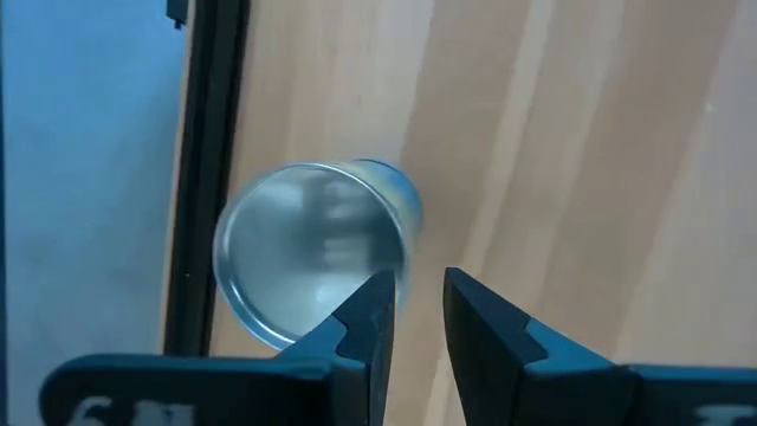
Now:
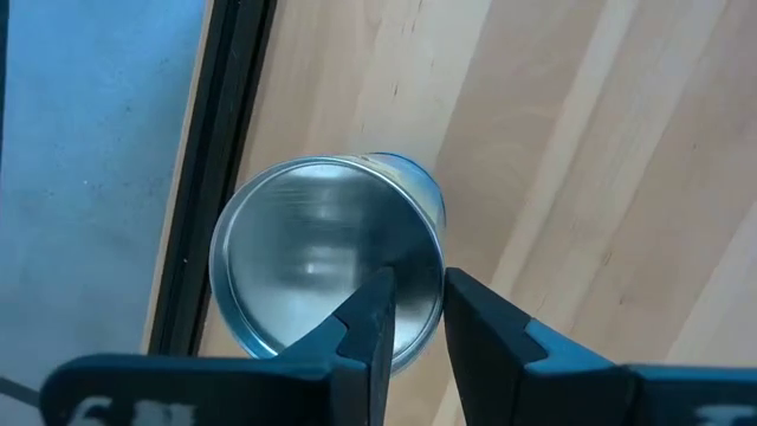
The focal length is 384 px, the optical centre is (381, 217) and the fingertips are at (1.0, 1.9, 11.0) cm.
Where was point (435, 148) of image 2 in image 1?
[399, 145]
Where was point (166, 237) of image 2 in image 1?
[169, 254]
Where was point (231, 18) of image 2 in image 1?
[208, 47]
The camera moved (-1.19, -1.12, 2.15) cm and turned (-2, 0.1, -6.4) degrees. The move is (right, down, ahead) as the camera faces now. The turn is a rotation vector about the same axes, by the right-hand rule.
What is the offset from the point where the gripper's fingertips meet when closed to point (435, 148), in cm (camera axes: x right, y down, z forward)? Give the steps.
In image 1: (399, 145)
Lens distortion: small
With the camera's turn undone = (399, 145) rotated by (2, -0.1, 6.4) degrees = (407, 134)
Parallax in x = 407 - 435 = -28 px
Pixels from centre = 407 - 381 = 26 px
Depth = (focal length * move right - pixels from centre * move ahead) / parallax = (384 * (-1.19) - 26 * 2.15) / (-28) = (-456.96 - 55.9) / (-28) = -512.86 / (-28) = 18.3 cm
Right of the camera = (x - centre x) * depth / focal length = (435 - 381) * 18.3 / 384 = 2.6 cm
Down from the camera = (y - centre y) * depth / focal length = (148 - 217) * 18.3 / 384 = -3.3 cm
From the fingertips = (right, down, depth) - fingertips = (2.6, -3.3, 18.3) - (1.0, 1.9, 11.0) = (1.6, -5.2, 7.3) cm
Between the fingers? no
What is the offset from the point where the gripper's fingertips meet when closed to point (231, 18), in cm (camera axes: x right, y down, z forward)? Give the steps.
In image 1: (208, 47)
Lens distortion: small
With the camera's turn undone = (208, 47) rotated by (2, -0.1, 6.4) degrees = (225, 12)
Parallax in x = 225 - 231 = -6 px, too small to triangulate
Depth by eye ≈ 17.6 cm
Right of the camera = (x - centre x) * depth / focal length = (231 - 381) * 17.6 / 384 = -6.9 cm
Down from the camera = (y - centre y) * depth / focal length = (18 - 217) * 17.6 / 384 = -9.1 cm
From the fingertips = (right, down, depth) - fingertips = (-6.9, -9.1, 17.6) - (1.0, 1.9, 11.0) = (-7.9, -11.0, 6.6) cm
Between the fingers? no
